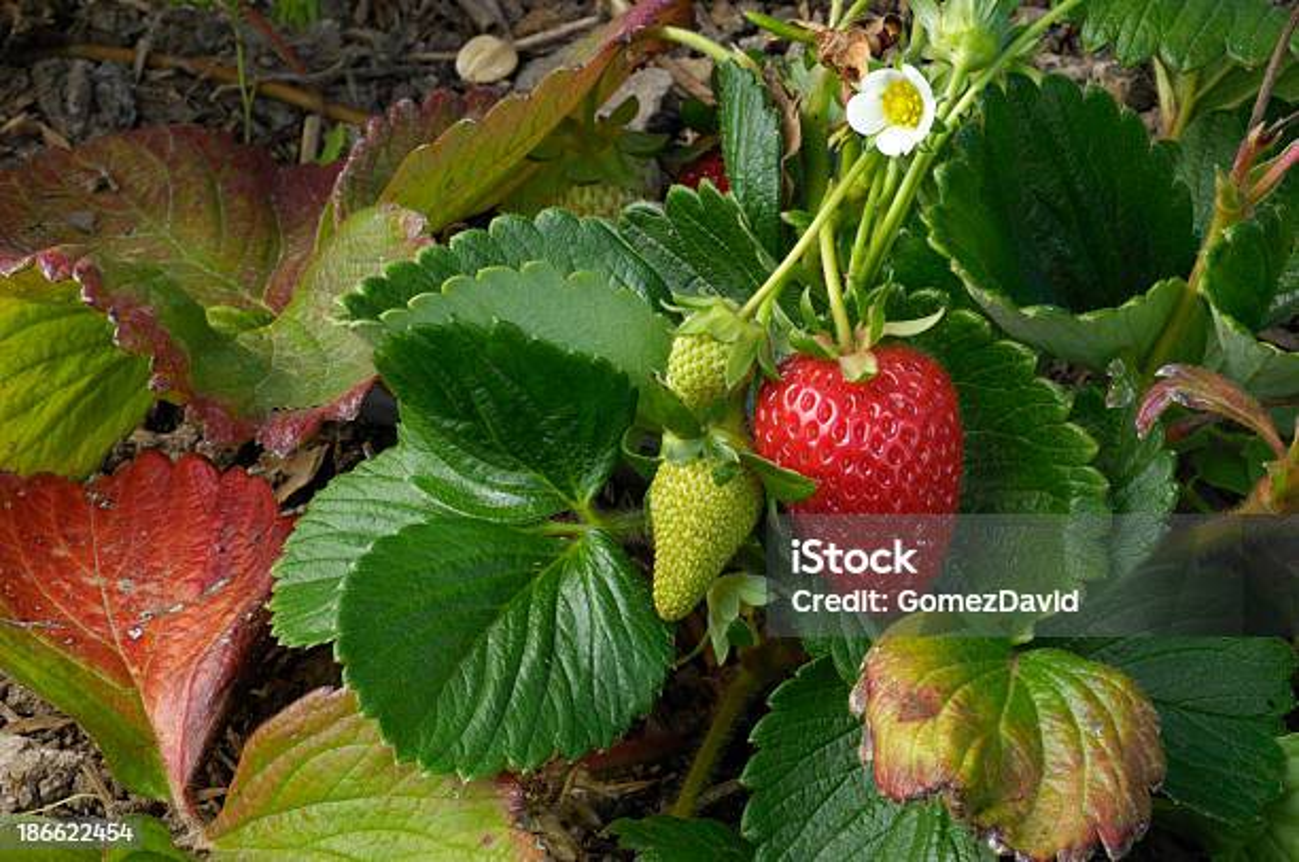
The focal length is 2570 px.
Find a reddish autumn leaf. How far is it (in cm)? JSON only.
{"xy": [400, 143], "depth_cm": 53.2}
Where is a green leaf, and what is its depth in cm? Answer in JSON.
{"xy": [491, 557], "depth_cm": 43.9}
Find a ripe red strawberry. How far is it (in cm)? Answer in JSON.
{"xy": [867, 434], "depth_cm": 42.2}
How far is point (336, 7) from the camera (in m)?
0.65
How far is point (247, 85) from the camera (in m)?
0.63
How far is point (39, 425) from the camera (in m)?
0.52
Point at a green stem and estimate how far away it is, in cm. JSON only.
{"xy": [729, 716], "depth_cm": 49.8}
